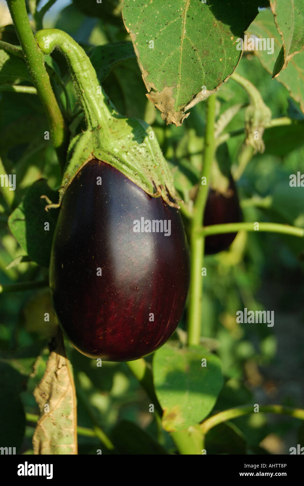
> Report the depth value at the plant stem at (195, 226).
0.596m
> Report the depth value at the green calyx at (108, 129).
0.475m
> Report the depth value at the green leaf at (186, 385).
0.541m
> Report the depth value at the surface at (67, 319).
0.478m
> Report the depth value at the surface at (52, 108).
0.482m
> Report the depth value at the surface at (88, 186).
0.469m
